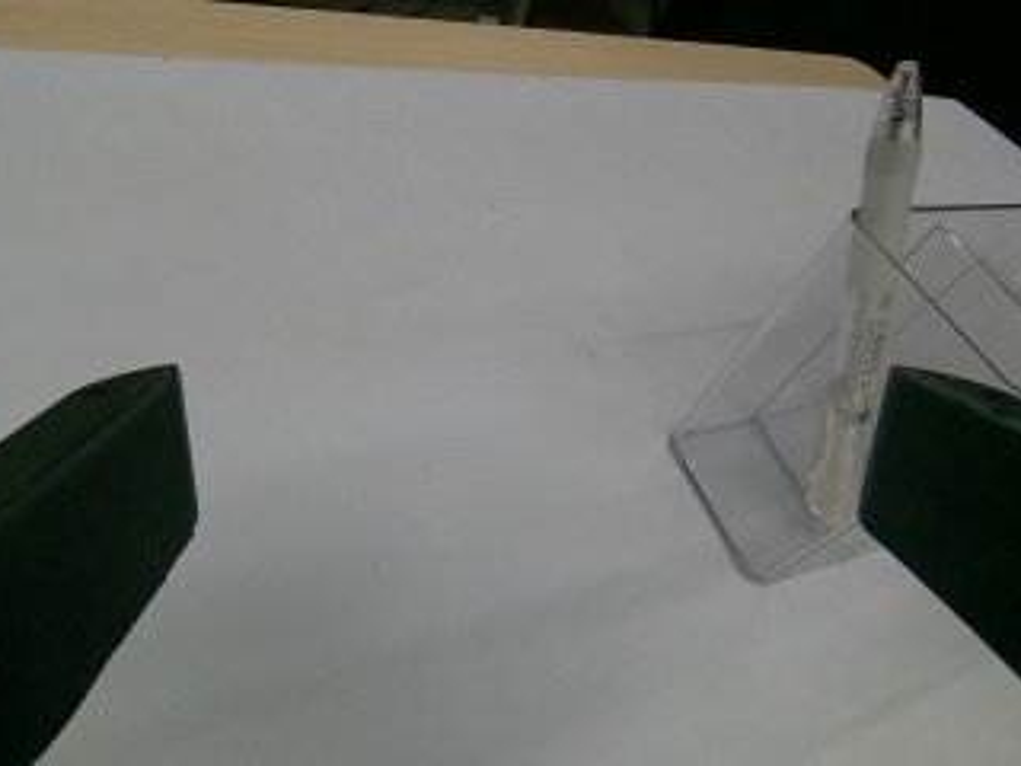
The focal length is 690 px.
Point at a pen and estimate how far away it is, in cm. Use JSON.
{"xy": [898, 132], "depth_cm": 15.7}
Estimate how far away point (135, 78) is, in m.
0.29
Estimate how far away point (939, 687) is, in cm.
21.5
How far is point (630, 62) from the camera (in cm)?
47.9
